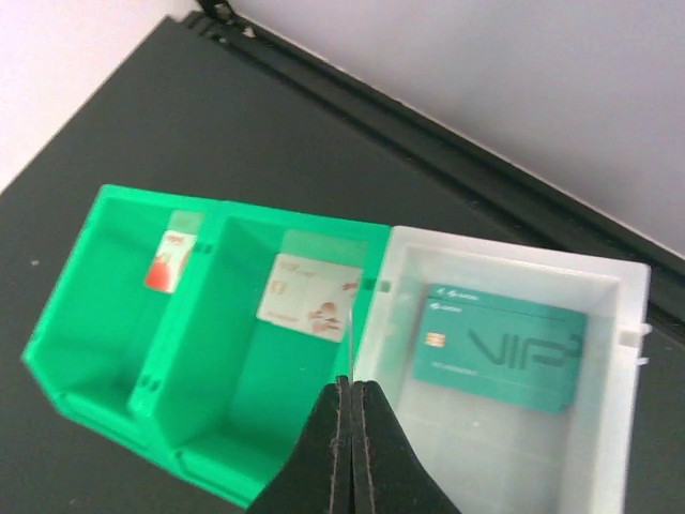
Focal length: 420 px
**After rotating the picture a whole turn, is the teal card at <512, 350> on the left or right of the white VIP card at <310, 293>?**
Right

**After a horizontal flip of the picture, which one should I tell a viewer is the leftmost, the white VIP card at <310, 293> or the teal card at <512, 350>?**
The teal card

